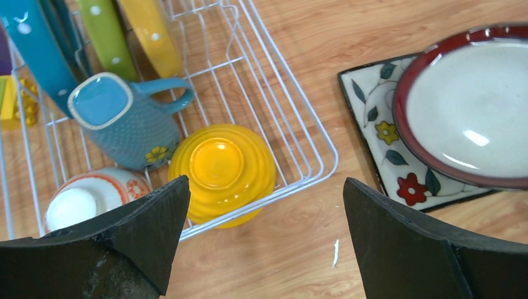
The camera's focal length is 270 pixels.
<question>To put the rack seen at <249, 94> where the yellow plate seen at <138, 15> is, should it go right or left in the photo?</question>
<answer>left</answer>
<question>Taking the rack seen at <249, 94> as the reference, is the yellow plate seen at <138, 15> farther or closer from the camera's point of view?</question>
<answer>closer</answer>
<question>On screen, must the yellow plate seen at <138, 15> move down or up to reach the rack seen at <249, 94>?</question>
<answer>down</answer>
